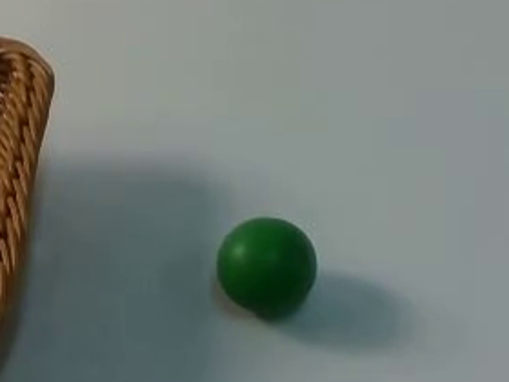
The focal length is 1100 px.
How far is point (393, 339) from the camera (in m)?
0.491
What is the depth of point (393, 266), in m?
0.520
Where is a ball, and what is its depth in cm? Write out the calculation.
Position in the image: (268, 266)
Endpoints: (222, 241), (309, 289)
Span in the image = √((309 − 222)² + (289 − 241)²) = 99 px
Real span ≈ 4.4 cm
Depth = focal length × real span ÷ span in the image = 1100 × 4.4 ÷ 99 = 48.9 cm
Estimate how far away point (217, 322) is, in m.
0.503
